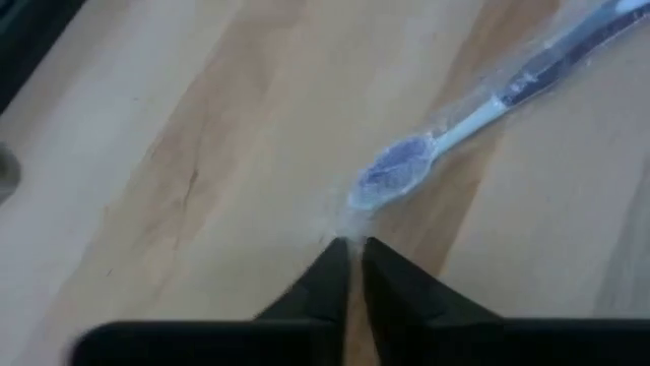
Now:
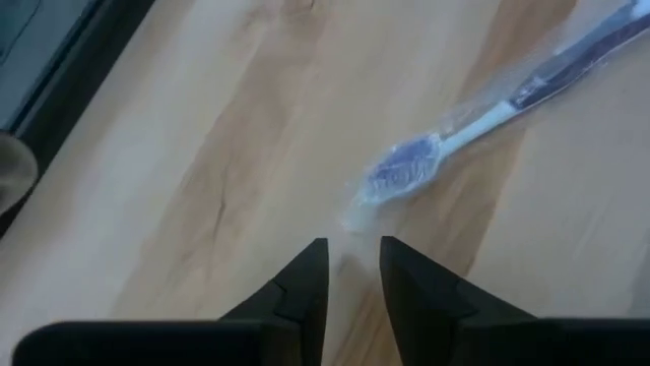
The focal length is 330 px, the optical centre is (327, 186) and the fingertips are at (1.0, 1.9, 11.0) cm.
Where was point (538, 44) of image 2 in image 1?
[526, 37]
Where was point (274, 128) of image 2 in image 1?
[253, 97]
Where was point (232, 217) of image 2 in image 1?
[204, 186]
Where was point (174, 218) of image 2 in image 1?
[140, 184]
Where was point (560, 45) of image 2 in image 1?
[550, 37]
